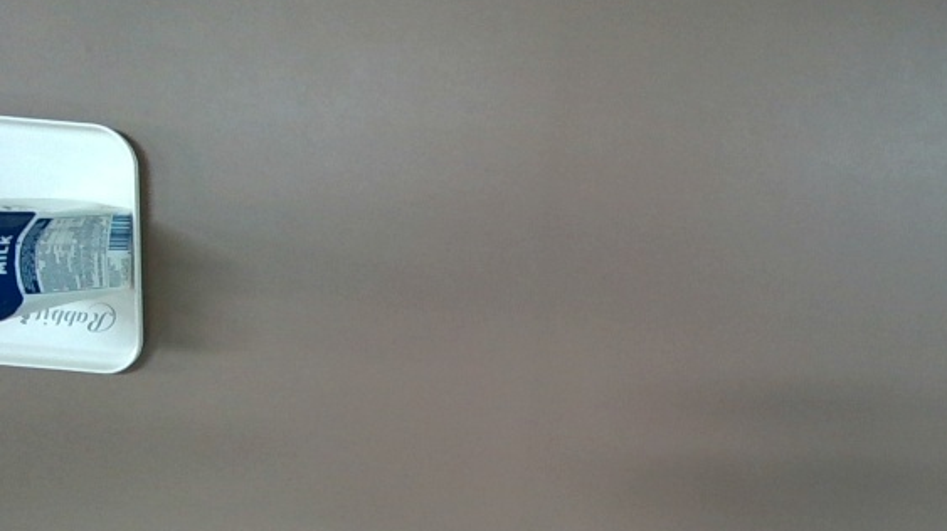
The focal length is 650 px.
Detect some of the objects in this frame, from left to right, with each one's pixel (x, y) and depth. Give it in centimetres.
1. white tray: [39, 158]; 56.0 cm
2. white plastic bottle: [52, 254]; 49.6 cm

